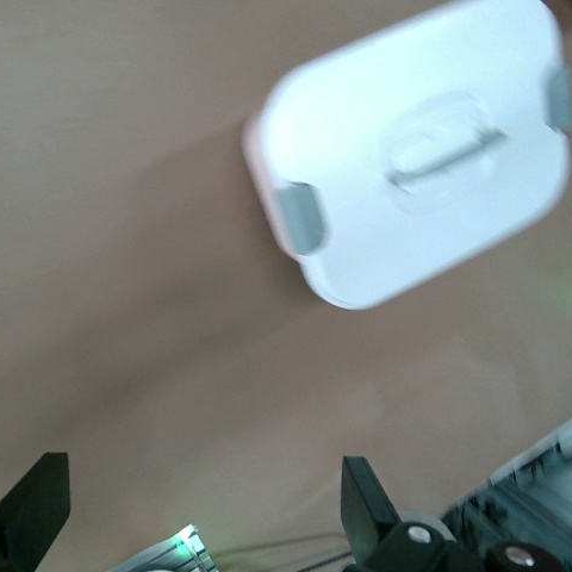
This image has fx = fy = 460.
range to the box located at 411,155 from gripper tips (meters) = 0.386
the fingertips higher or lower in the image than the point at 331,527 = higher
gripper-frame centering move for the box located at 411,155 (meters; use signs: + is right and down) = (0.180, -0.168)
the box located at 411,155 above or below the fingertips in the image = above
